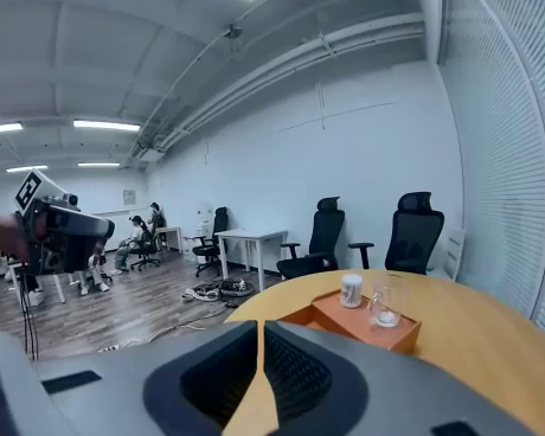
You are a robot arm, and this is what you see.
- how far away is the box located at <365, 321> from the camera in this shot
- 0.34 m from the camera.
- So how far away from us is the surface at <215, 154> in this picture?
- 3.30 m or so.
- Let me know the depth of the surface at <356, 279>.
- Looks like 0.41 m.
- Give an estimate of the distance between the surface at <186, 161> and the box located at <365, 321>.
- Close to 4.56 m.
- Am I right that the surface at <186, 268> is closer to the camera than the surface at <369, 293>, or not?
- No
